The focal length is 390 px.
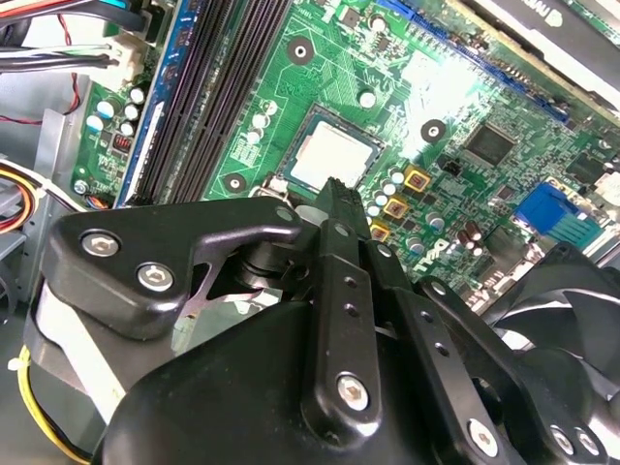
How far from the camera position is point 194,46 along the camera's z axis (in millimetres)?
168

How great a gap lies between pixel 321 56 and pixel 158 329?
0.147 meters

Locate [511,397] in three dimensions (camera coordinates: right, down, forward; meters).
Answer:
(0.049, 0.041, 0.092)

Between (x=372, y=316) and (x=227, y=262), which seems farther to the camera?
(x=227, y=262)

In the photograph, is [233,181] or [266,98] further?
[233,181]

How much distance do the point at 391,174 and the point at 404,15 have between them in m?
0.073

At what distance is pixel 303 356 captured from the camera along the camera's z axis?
0.074 m

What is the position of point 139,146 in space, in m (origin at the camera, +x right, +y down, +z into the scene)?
(-0.076, -0.037, 0.170)

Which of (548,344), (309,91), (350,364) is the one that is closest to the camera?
(350,364)

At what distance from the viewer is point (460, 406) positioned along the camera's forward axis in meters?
0.070

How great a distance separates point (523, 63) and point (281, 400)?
0.115m

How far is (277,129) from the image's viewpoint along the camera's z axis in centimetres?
19.3

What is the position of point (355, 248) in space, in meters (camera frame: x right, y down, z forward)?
(0.014, 0.006, 0.114)

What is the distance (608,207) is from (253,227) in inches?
7.09

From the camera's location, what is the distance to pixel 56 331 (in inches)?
2.90

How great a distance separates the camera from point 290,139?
0.196 meters

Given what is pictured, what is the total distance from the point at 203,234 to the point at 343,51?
0.410 feet

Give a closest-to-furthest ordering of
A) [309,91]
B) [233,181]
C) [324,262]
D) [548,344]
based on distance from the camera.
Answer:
[324,262] < [548,344] < [309,91] < [233,181]

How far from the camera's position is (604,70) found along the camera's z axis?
0.360ft

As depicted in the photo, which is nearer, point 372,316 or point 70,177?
point 372,316

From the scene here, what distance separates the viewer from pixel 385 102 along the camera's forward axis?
18.5cm

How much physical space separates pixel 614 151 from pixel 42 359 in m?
0.249

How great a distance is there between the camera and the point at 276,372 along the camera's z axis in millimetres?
68
